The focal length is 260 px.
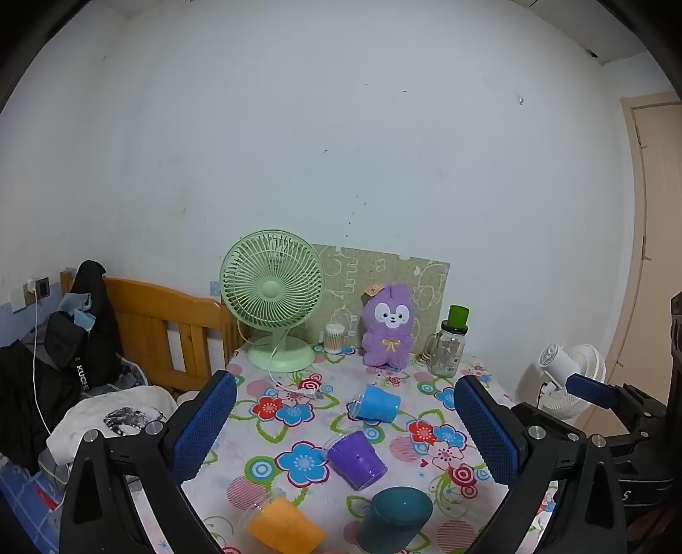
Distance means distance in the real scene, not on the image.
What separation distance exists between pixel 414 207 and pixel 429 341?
0.39m

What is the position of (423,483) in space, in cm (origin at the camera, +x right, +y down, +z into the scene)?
(12.4, 28.4, 31.4)

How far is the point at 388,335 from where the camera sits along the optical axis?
648mm

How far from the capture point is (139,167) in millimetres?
585

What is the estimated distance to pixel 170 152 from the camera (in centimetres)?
58.4

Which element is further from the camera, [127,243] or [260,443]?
[127,243]

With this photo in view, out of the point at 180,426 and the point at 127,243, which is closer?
the point at 180,426

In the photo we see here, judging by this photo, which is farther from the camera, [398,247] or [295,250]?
[398,247]

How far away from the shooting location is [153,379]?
29.66 inches

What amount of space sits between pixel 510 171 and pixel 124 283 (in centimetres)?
130.4

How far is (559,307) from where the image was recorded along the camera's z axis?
0.75 meters

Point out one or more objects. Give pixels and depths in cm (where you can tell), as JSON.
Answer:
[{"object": "purple plush toy", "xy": [388, 326], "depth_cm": 64.9}, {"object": "purple cup", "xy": [356, 460], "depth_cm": 30.4}, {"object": "light blue cup", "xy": [377, 403], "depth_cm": 44.0}, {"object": "teal cup", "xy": [394, 520], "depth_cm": 17.2}, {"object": "green fan", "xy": [273, 298], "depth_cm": 49.7}, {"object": "orange cup", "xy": [284, 526]}]

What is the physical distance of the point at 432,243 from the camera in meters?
0.69

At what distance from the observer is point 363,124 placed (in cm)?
59.6

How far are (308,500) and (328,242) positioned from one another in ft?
1.93

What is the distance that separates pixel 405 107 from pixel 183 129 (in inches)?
26.02

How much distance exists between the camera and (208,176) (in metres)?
0.62

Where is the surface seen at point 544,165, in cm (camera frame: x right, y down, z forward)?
(68.9, -45.0, 61.1)
